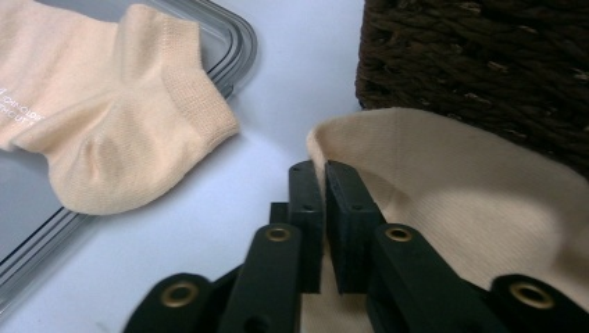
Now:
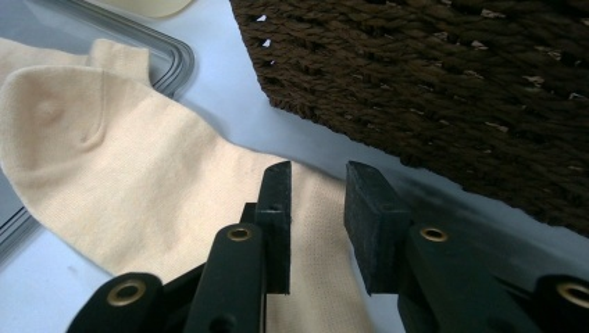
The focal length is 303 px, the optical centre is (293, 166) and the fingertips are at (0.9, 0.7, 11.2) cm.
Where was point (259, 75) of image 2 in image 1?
[363, 79]
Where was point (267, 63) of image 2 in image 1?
[382, 66]
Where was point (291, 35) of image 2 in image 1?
[453, 36]
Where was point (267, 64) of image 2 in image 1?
[381, 68]
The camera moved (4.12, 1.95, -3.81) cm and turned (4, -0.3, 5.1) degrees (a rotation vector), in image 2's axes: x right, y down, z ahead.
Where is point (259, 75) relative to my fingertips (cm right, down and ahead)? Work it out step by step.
Same point in image 1: (363, 79)
Lens distortion: small
With the camera's turn undone = (363, 79) rotated by (-4, 0.3, -5.1) degrees = (356, 96)
Shift in x = 356 - 259 = 97 px
Pixels from centre = 356 - 293 = 63 px
Depth = (focal length * move right - pixels from centre * move ahead) / shift = (303 * 4.12 - 63 * (-3.81)) / 97 = (1248.36 - (-240.03)) / 97 = 1488.39 / 97 = 15.3 cm
Right of the camera = (x - centre x) * depth / focal length = (259 - 293) * 15.3 / 303 = -1.7 cm
Down from the camera = (y - centre y) * depth / focal length = (75 - 166) * 15.3 / 303 = -4.6 cm
Offset = (right, down, depth) - fingertips = (-1.7, -4.6, 15.3) - (0.9, 0.7, 11.2) = (-2.6, -5.3, 4.1) cm
Between the fingers? no
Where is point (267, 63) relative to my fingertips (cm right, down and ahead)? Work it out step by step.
Same point in image 1: (382, 66)
Lens distortion: small
With the camera's turn undone = (382, 66) rotated by (-4, 0.3, -5.1) degrees = (374, 81)
Shift in x = 374 - 267 = 107 px
Pixels from centre = 374 - 293 = 81 px
Depth = (focal length * move right - pixels from centre * move ahead) / shift = (303 * 4.12 - 81 * (-3.81)) / 107 = (1248.36 - (-308.61)) / 107 = 1556.97 / 107 = 14.6 cm
Right of the camera = (x - centre x) * depth / focal length = (267 - 293) * 14.6 / 303 = -1.3 cm
Down from the camera = (y - centre y) * depth / focal length = (63 - 166) * 14.6 / 303 = -5.0 cm
Offset = (right, down, depth) - fingertips = (-1.3, -5.0, 14.6) - (0.9, 0.7, 11.2) = (-2.2, -5.7, 3.4) cm
Between the fingers? no
